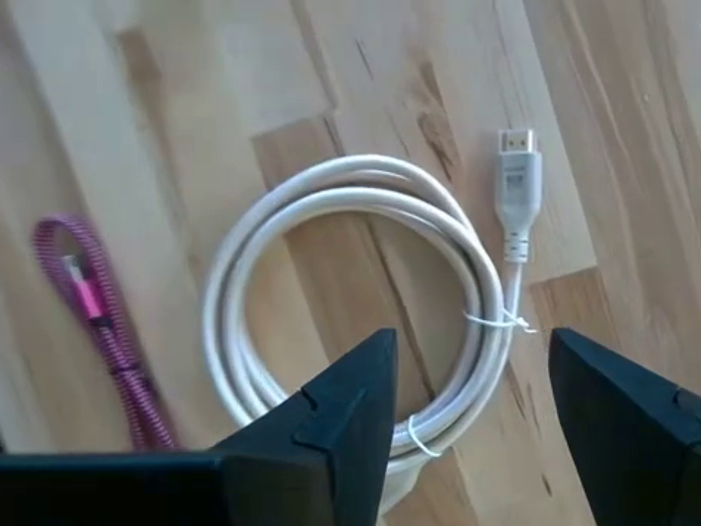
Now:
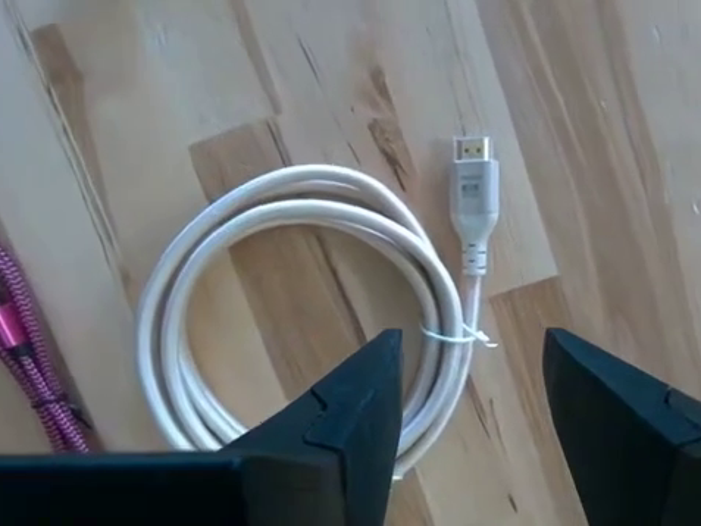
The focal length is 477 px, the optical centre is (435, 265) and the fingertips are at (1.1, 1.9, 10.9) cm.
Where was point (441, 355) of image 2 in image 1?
[482, 339]
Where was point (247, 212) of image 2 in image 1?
[302, 199]
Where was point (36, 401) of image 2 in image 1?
[112, 368]
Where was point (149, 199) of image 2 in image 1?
[214, 187]
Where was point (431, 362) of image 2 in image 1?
[472, 344]
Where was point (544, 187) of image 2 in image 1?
[586, 179]
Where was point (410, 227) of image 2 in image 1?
[455, 215]
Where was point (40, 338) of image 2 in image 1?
[117, 311]
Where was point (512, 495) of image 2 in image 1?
[546, 478]
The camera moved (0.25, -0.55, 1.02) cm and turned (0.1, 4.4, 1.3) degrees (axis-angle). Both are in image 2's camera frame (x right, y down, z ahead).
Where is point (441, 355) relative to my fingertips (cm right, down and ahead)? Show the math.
Same point in image 1: (482, 339)
Lens distortion: small
Without the rotation = (482, 339) rotated by (-0.1, -4.4, -1.3) degrees = (447, 339)
Disparity in y = 339 - 355 = -16 px
Pixels from centre = 339 - 265 = 74 px
Depth = (focal length · move down - pixels from centre · move ahead) / disparity = (477 · (-0.55) - 74 · 1.02) / (-16) = (-262.35 - 75.48) / (-16) = -337.83 / (-16) = 21.1 cm
Right of the camera = (x - centre x) · depth / focal length = (441 - 435) · 21.1 / 477 = 0.3 cm
Down from the camera = (y - centre y) · depth / focal length = (355 - 265) · 21.1 / 477 = 4.0 cm
Offset = (right, down, depth) - fingertips = (0.3, 4.0, 21.1) - (1.1, 1.9, 10.9) = (-0.8, 2.1, 10.2) cm
Between the fingers? no
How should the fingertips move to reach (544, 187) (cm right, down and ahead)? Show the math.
Same point in image 1: (586, 179)
Lens distortion: small
Without the rotation = (586, 179) rotated by (-0.1, -4.4, -1.3) degrees = (545, 179)
Disparity in y = 179 - 187 = -8 px, too small to triangulate
Depth ≈ 20.2 cm
Right of the camera = (x - centre x) · depth / focal length = (544 - 435) · 20.2 / 477 = 4.6 cm
Down from the camera = (y - centre y) · depth / focal length = (187 - 265) · 20.2 / 477 = -3.3 cm
Offset = (right, down, depth) - fingertips = (4.6, -3.3, 20.2) - (1.1, 1.9, 10.9) = (3.5, -5.2, 9.3) cm
Between the fingers? no
